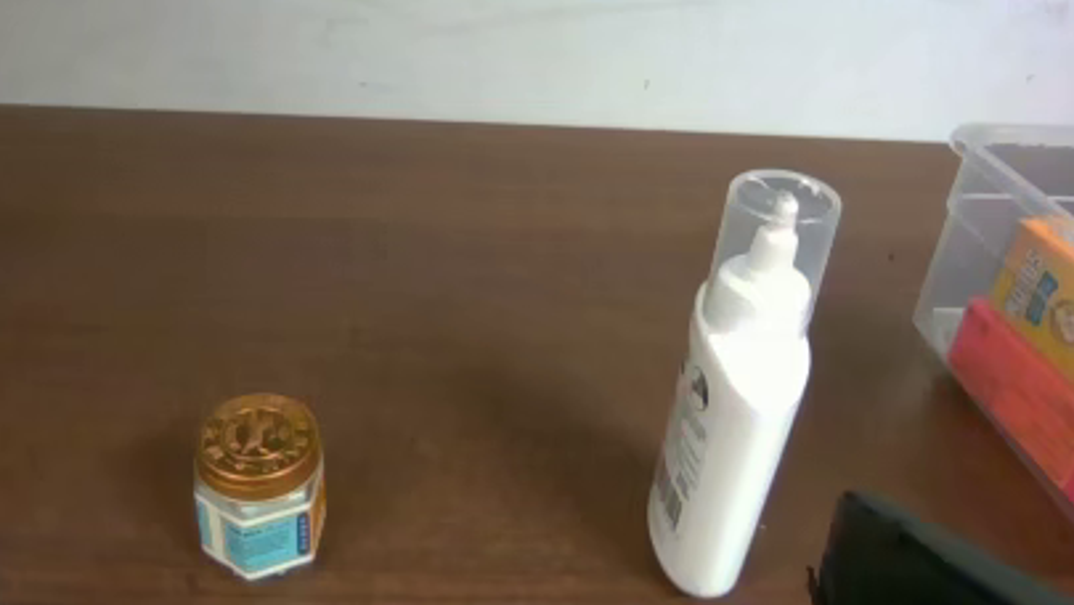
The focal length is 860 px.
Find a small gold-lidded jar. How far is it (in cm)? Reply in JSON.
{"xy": [261, 497], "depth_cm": 26.6}
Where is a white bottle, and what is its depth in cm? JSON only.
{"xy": [749, 356], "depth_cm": 23.9}
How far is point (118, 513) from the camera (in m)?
0.314
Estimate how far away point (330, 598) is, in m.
0.285
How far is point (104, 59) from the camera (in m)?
0.627
